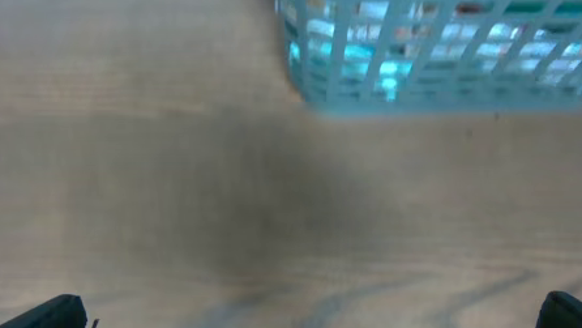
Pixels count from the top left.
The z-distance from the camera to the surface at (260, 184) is 40.9 cm.
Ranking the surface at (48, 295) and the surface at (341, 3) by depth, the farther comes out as the surface at (48, 295).
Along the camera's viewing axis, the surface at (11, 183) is 40.4 cm out.
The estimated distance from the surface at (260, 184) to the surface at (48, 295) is 20.8 cm.
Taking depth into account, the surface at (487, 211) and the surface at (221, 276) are 25.5 cm apart.
